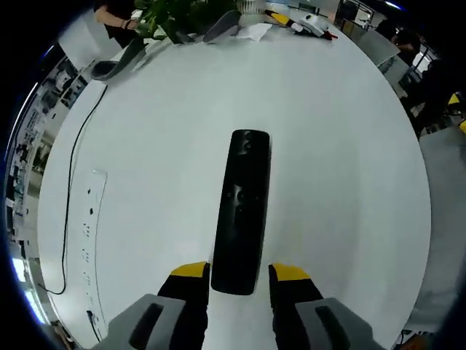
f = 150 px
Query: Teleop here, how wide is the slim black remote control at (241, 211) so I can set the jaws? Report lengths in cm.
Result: 4.0 centimetres.
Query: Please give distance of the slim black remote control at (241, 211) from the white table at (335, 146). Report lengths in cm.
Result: 13.3 centimetres.
